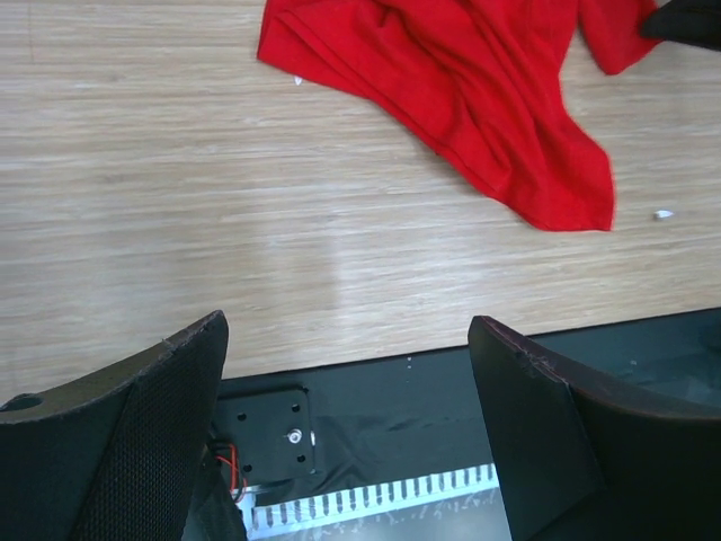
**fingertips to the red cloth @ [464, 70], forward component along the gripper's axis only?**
roughly 23.6 centimetres

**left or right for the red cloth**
right

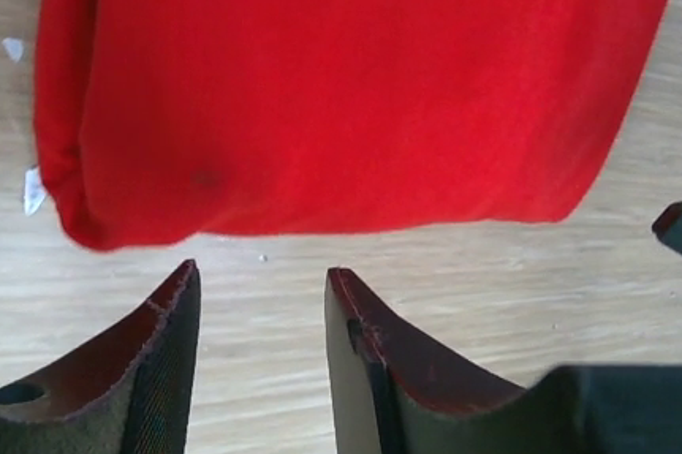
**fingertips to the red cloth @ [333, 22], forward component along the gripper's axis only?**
roughly 9.2 centimetres

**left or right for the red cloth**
right

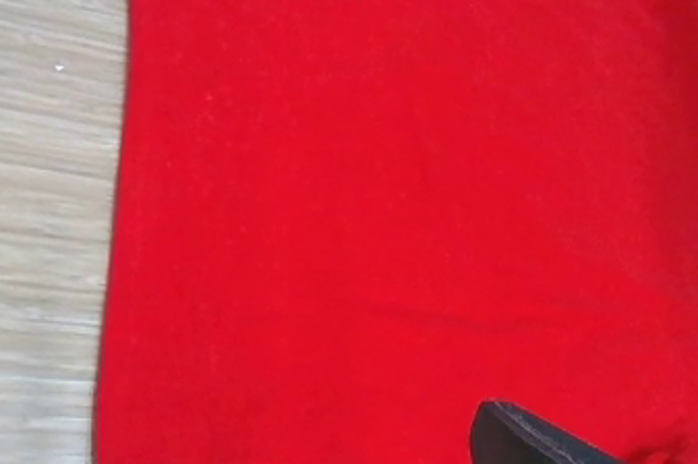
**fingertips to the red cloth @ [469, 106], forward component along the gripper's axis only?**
roughly 35.3 centimetres

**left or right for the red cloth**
right

